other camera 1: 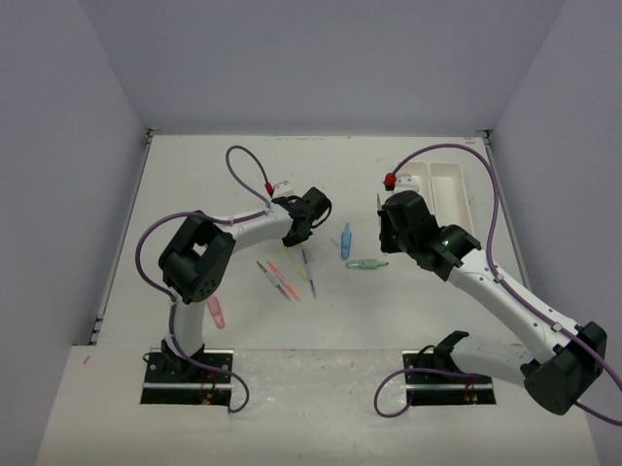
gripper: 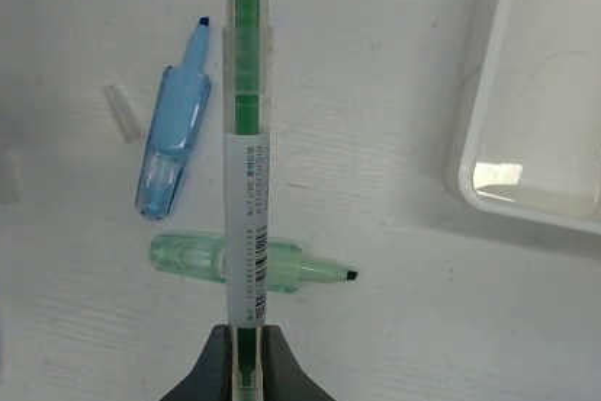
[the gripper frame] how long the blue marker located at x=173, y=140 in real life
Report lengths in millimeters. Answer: 113 millimeters
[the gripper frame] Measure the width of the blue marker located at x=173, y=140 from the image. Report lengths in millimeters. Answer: 25 millimeters
